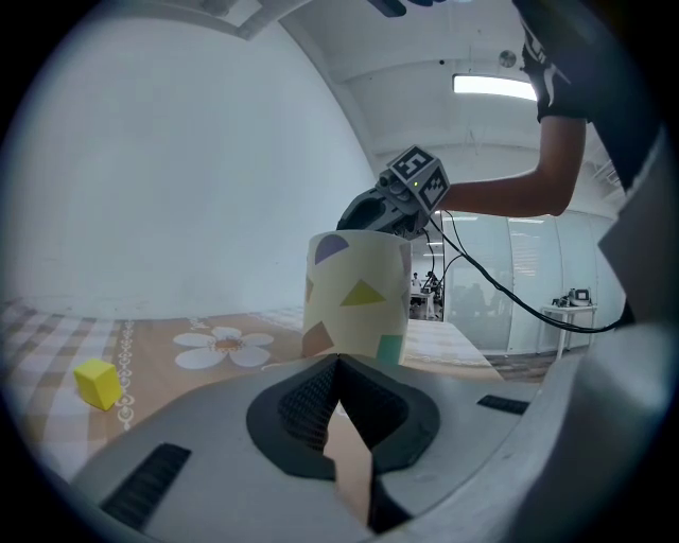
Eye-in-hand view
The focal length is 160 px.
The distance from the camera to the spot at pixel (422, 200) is 207 millimetres.
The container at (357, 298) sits 190 millimetres from the camera.
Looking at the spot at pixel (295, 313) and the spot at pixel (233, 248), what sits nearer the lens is the spot at pixel (233, 248).
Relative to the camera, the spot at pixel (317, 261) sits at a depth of 219 millimetres.
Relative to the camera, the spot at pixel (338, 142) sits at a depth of 1049 millimetres.
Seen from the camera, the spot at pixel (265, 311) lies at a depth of 516 millimetres.
